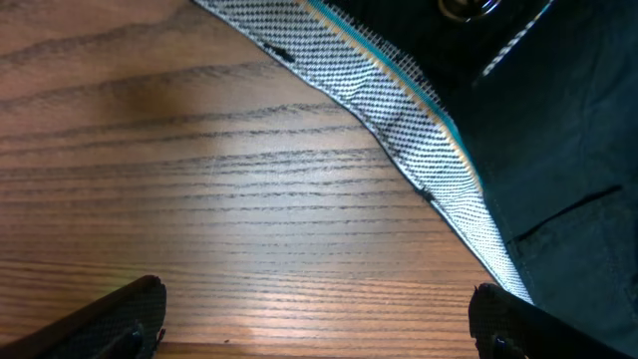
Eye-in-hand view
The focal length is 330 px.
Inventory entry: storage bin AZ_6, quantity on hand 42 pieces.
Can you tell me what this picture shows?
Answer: A dark piece of clothing with a patterned band along its edge lies on a wood-grain surface, with two gripper fingers at the bottom corners.
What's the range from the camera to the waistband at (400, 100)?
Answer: 11.1 centimetres
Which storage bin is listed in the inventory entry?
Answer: Bin AZ_6
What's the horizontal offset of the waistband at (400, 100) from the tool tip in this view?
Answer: 2.8 centimetres to the right
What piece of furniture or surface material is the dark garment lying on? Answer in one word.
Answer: Wood
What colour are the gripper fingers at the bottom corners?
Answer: The gripper fingers are black.
